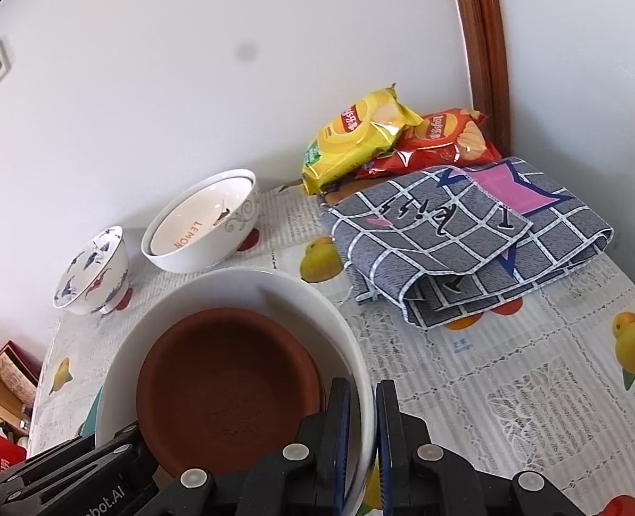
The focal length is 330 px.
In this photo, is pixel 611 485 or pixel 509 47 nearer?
pixel 611 485

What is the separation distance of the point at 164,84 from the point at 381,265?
1.503 feet

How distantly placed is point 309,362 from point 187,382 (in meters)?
0.05

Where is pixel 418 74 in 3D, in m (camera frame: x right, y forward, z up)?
(0.164, 0.502, 0.334)

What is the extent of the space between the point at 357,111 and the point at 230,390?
40.7 centimetres

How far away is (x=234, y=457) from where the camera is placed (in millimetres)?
103

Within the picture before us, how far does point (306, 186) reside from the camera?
0.45 metres

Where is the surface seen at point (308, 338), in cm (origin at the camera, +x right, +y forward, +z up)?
(-0.4, 12.5, -3.1)

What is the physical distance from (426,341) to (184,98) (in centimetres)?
50.0

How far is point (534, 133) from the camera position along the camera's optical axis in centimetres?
45.3

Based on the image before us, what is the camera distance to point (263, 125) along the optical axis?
1.695 feet

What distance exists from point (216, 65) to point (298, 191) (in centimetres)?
25.8

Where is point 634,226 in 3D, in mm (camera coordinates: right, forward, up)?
(428, 293, 66)

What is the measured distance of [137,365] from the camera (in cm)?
13.0

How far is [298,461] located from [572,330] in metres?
0.27

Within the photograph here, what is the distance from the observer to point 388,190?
14.19 inches

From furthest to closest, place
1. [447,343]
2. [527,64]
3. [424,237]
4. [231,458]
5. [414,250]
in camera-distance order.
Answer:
[527,64] → [424,237] → [414,250] → [447,343] → [231,458]

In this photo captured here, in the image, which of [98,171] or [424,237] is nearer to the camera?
[424,237]

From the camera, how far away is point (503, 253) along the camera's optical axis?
0.903 feet

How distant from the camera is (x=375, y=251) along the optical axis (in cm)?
27.7

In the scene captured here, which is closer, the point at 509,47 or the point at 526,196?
the point at 526,196

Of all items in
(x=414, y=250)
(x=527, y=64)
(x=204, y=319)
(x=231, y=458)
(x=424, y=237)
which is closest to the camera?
(x=231, y=458)

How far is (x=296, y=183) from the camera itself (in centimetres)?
54.6
